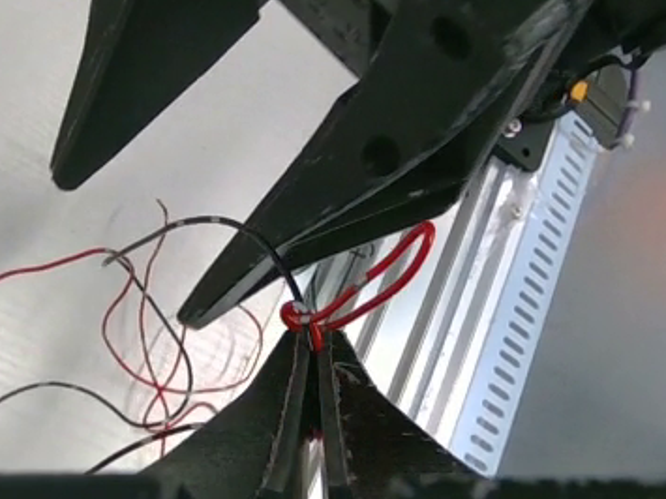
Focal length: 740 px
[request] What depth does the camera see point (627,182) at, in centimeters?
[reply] 53.6 cm
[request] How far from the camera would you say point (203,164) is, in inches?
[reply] 14.5 in
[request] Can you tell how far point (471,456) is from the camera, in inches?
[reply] 16.7 in
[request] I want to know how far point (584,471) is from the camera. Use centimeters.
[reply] 47.1 cm
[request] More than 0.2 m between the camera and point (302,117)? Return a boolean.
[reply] true
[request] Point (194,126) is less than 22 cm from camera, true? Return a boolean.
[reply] false
